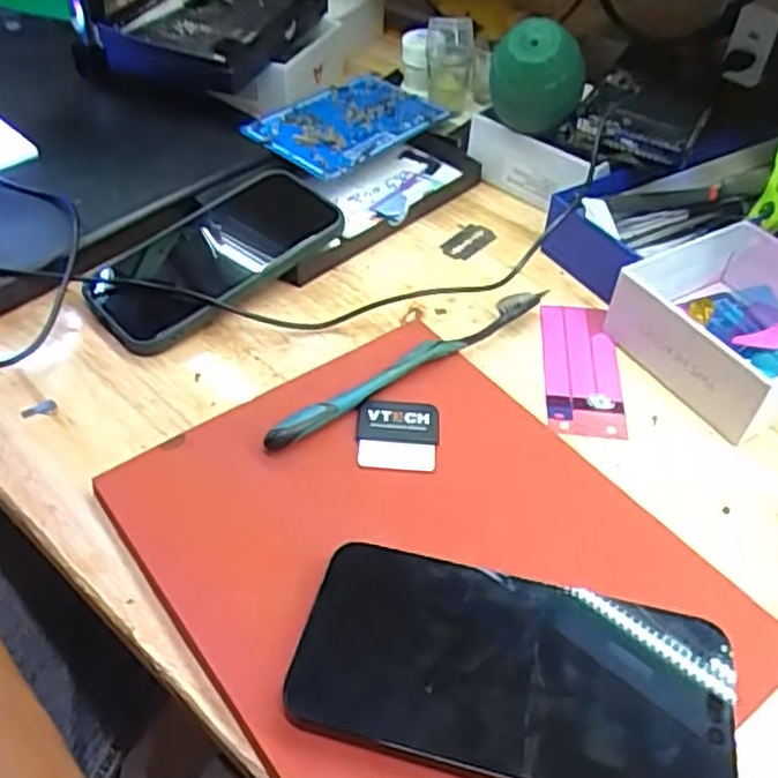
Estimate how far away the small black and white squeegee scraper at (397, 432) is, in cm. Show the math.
Opposite edges: (355, 438), (439, 437)
Physical size across the view ≈ 4.1 cm
Apparent size = √((439 - 355)² + (438 - 437)²) = 84 px
Focal length ≈ 770 px
Depth = focal length · physical size / apparent size = 770 · 4.1 / 84 = 37.6 cm
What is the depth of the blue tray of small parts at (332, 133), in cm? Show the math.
Opposite edges: (241, 132), (449, 113)
Physical size across the view ≈ 15.8 cm
Apparent size = √((449 - 241)² + (132 - 113)²) = 209 px
Depth = focal length · physical size / apparent size = 770 · 15.8 / 209 = 58.2 cm
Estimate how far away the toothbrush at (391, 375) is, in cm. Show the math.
Opposite edges: (263, 445), (540, 292)
Physical size across the view ≈ 17.0 cm
Apparent size = √((540 - 263)² + (445 - 292)²) = 316 px
Depth = focal length · physical size / apparent size = 770 · 17.0 / 316 = 41.4 cm
